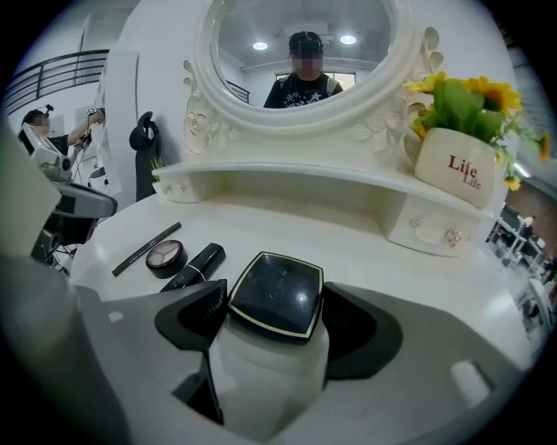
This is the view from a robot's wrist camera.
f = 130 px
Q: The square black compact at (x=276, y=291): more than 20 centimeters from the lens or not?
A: No.
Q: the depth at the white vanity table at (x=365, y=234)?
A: Approx. 17.7 centimeters.
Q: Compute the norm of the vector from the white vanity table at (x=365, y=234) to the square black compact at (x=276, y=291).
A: Approx. 16.0 centimeters.
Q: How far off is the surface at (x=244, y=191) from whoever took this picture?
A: Approx. 33.1 centimeters.
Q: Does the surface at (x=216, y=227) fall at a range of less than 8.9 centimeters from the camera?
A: No.
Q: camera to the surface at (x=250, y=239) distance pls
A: Approx. 17.6 centimeters.
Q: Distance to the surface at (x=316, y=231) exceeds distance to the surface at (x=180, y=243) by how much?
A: Approx. 4.9 centimeters.
